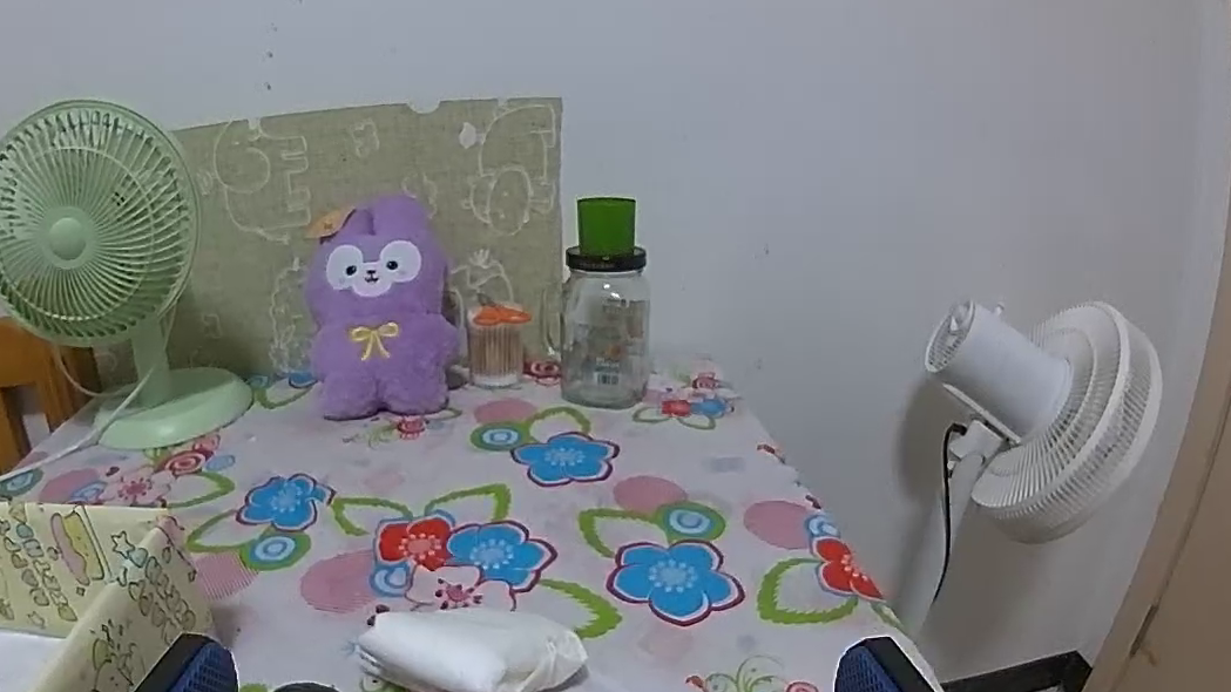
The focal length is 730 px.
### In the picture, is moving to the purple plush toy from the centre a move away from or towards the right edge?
away from

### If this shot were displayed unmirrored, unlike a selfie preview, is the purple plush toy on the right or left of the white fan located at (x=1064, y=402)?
left

